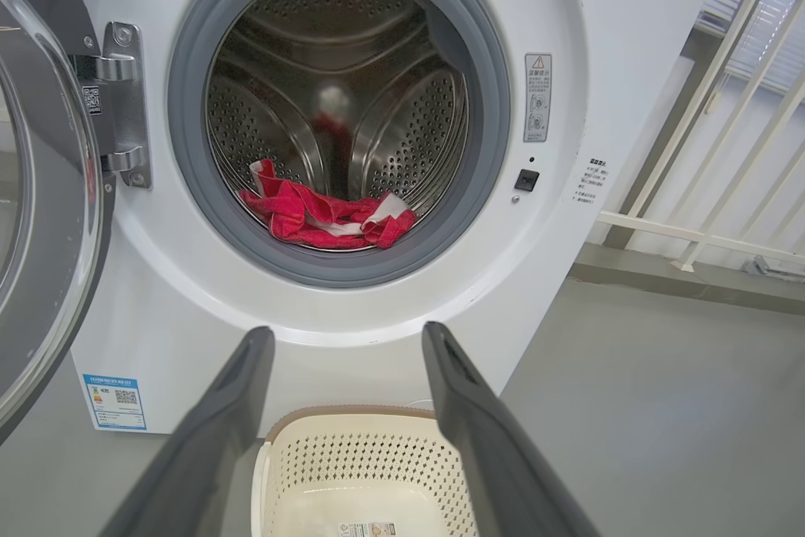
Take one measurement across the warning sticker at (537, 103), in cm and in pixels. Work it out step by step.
True size ≈ 7.7 cm
Endpoints: (536, 141), (539, 54)
Size in pixels = sqrt((539 - 536)^2 + (141 - 54)^2) = 87 px
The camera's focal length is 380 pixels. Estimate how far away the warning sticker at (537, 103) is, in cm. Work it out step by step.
Depth = focal length * true size / size in pixels = 380 * 7.7 / 87 = 33.6 cm
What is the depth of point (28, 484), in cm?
43.7
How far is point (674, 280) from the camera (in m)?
1.224
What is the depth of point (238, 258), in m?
0.399
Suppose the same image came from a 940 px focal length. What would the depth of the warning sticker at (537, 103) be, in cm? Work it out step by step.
Depth = focal length * true size / size in pixels = 940 * 7.7 / 87 = 83.2 cm
